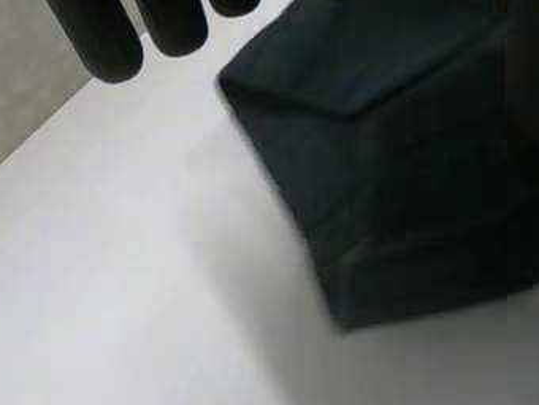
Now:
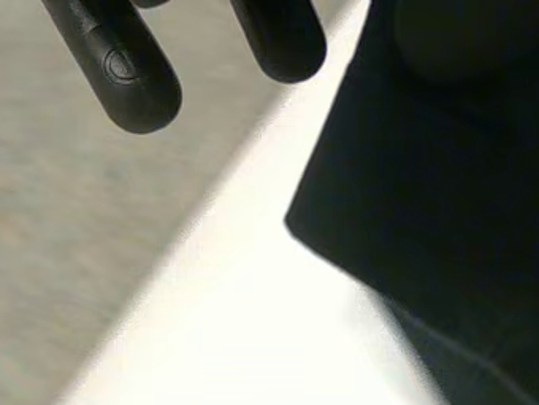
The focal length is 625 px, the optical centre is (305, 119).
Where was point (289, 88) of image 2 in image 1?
out of view
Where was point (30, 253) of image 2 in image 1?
out of view
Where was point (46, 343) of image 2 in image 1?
out of view
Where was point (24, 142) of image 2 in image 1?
out of view
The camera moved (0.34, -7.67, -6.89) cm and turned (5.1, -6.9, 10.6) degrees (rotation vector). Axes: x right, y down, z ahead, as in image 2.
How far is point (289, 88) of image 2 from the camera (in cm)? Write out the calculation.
Match in image 1: out of view, so can't triangulate
Estimated depth ≈ 70.7 cm
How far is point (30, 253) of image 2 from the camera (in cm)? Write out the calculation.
Match in image 1: out of view, so can't triangulate
Estimated depth ≈ 62.0 cm
